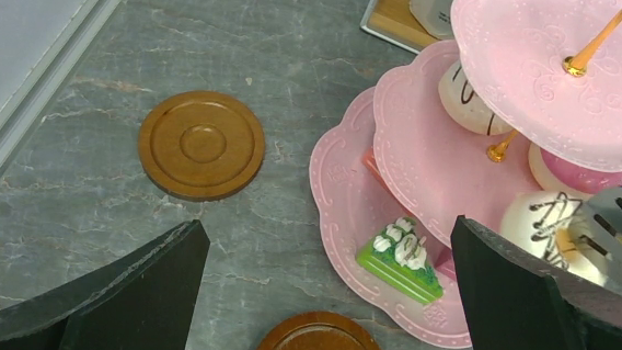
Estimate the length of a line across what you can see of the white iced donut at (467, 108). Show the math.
Actual span ≈ 6.0 cm
Edge pixels: (443, 75), (490, 134)
Span in pixels = √((490 − 443)² + (134 − 75)²) = 75 px
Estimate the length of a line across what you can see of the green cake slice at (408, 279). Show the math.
Actual span ≈ 7.1 cm
Edge pixels: (380, 233), (424, 304)
Span in pixels = √((424 − 380)² + (304 − 233)²) = 84 px
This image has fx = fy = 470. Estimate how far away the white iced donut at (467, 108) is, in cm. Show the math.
Depth = focal length × actual span / span in pixels = 470 × 6.0 / 75 = 37.6 cm
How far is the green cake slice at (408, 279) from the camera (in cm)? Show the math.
Depth = focal length × actual span / span in pixels = 470 × 7.1 / 84 = 39.7 cm
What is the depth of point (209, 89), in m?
0.458
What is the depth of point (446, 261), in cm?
39.9
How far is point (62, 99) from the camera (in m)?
0.422
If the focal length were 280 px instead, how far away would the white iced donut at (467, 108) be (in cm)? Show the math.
Depth = focal length × actual span / span in pixels = 280 × 6.0 / 75 = 22.4 cm
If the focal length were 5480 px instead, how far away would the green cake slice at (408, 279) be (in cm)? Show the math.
Depth = focal length × actual span / span in pixels = 5480 × 7.1 / 84 = 463.2 cm
